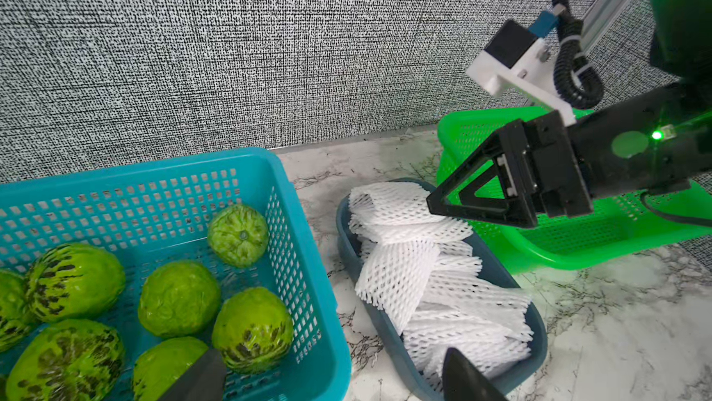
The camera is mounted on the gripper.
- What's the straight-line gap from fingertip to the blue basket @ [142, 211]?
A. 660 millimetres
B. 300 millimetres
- B.
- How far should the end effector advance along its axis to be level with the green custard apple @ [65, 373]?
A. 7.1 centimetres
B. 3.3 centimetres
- A.
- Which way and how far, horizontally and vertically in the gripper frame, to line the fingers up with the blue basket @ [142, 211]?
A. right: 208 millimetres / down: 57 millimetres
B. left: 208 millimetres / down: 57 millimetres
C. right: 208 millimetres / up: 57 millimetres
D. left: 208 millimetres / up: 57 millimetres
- B.
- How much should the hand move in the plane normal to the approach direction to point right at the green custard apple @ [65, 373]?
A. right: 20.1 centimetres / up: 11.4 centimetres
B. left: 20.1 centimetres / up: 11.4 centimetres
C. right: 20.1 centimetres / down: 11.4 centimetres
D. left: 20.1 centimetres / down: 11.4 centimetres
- D.
